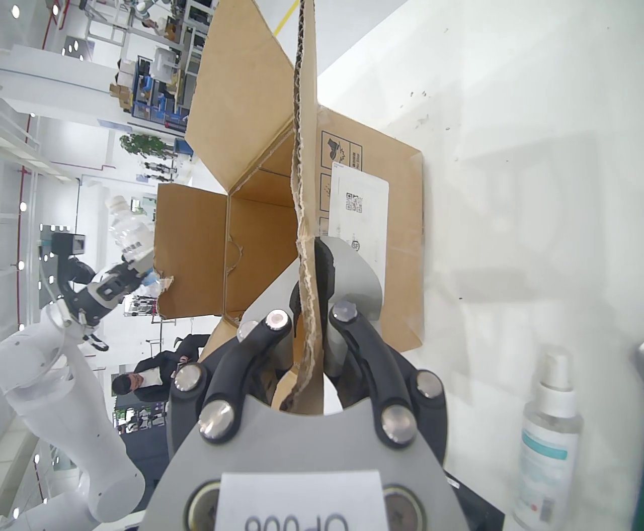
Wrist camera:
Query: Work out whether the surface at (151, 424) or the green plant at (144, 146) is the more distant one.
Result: the green plant at (144, 146)
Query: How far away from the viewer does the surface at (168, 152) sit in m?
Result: 5.51 meters
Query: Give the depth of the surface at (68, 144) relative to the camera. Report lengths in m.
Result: 4.78 meters
